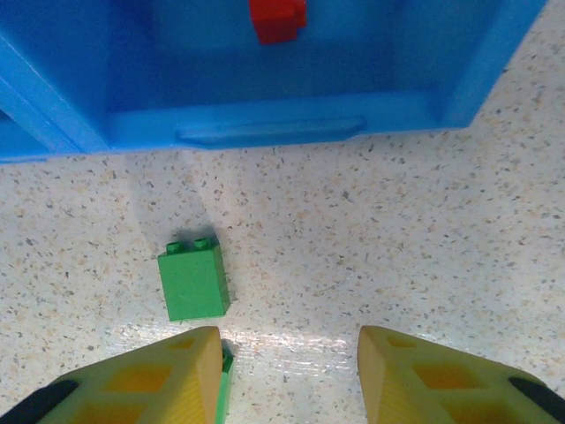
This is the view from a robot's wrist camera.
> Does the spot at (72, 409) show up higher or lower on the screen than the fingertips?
lower
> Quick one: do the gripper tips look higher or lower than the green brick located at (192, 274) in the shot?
lower
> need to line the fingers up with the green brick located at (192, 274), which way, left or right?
left
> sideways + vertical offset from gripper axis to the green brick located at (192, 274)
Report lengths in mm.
left 51 mm / down 38 mm
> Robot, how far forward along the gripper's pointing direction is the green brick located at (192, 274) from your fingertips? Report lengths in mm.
about 84 mm
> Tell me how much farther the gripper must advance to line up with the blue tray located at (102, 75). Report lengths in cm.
about 7.8 cm
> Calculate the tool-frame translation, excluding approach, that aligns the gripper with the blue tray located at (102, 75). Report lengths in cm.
left 7.4 cm / up 6.2 cm
